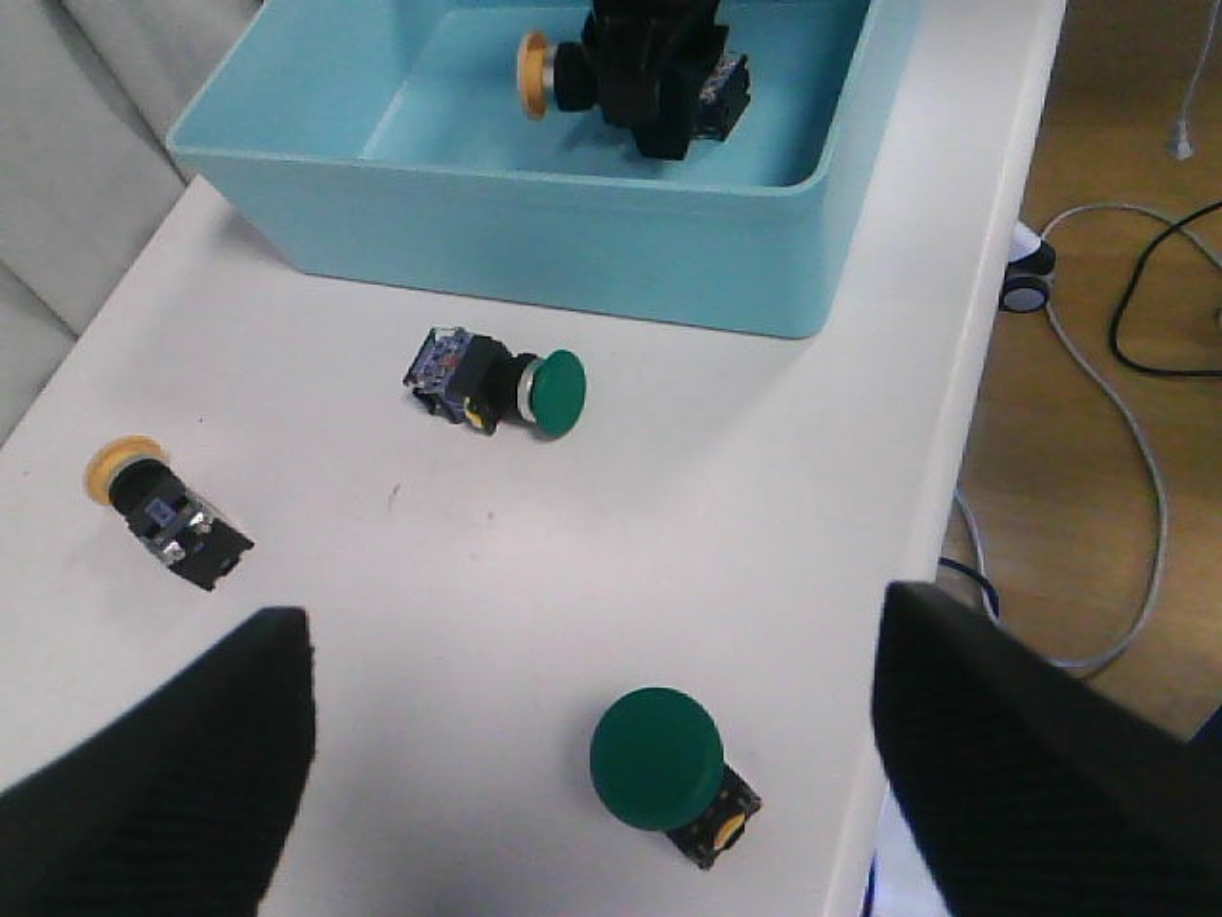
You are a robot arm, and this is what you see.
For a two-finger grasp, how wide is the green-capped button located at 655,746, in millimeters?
Looks like 37 mm.
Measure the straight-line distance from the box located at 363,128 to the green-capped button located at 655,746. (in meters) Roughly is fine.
Roughly 0.42 m.
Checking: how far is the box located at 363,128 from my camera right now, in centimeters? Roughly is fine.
Its depth is about 55 cm.
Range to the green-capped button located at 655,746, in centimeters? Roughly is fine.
Depth: 26 cm.
